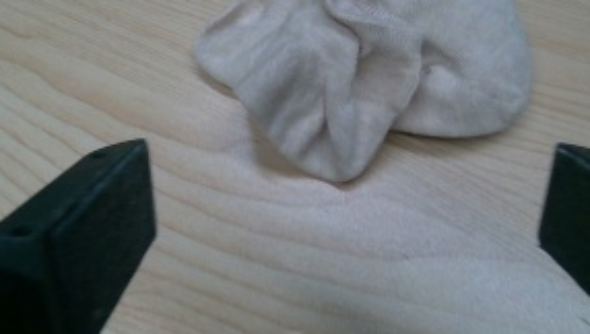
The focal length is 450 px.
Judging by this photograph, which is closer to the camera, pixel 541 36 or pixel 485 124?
pixel 485 124

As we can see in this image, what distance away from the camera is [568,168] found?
85 millimetres

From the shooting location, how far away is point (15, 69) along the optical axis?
0.217m

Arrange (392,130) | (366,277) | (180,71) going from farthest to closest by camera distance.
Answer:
1. (180,71)
2. (392,130)
3. (366,277)

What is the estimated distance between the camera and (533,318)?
143 millimetres

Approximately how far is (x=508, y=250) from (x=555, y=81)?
8.3 centimetres

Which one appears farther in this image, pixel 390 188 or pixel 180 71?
pixel 180 71

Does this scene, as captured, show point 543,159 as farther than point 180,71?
No

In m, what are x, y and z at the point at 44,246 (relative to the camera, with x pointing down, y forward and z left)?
(0.011, 0.062, 0.034)

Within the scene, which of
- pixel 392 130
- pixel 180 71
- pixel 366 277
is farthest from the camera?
pixel 180 71

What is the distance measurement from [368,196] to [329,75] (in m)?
0.048

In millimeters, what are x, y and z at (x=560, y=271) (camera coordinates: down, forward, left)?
(35, 149, -89)

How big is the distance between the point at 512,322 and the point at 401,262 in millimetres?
39

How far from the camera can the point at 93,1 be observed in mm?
236

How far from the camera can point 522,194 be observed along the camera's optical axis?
16.3cm

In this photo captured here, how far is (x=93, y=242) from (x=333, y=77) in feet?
0.366

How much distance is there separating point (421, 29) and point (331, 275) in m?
0.100

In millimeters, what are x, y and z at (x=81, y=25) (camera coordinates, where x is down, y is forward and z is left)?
(-72, 228, 109)

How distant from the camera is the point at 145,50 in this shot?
215mm

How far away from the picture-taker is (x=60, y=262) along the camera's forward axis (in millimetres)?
64

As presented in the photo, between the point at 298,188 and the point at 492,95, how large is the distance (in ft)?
0.264

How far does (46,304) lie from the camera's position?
0.064m

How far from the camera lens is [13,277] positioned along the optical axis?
0.063 metres
